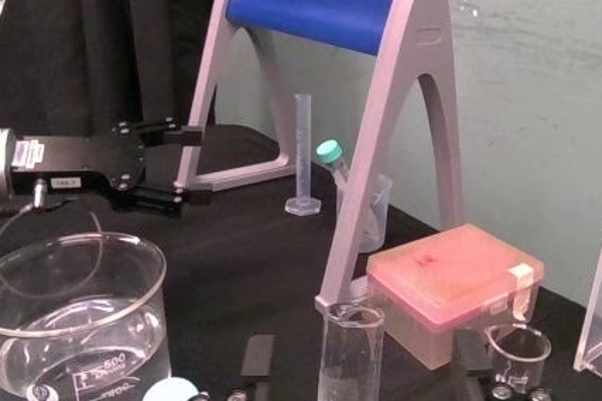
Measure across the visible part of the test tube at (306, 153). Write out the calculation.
Physical span ≈ 11.5 cm
Endpoints: (301, 215), (310, 114)
Apparent span = √((310 − 301)² + (215 − 114)²) = 101 px
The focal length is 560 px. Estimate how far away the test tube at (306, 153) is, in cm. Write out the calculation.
Depth = focal length × physical span / apparent span = 560 × 11.5 / 101 = 63.8 cm
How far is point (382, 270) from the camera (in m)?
0.428
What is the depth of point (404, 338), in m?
0.418
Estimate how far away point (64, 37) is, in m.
1.111
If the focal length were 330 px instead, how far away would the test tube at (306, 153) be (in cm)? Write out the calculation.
Depth = focal length × physical span / apparent span = 330 × 11.5 / 101 = 37.6 cm
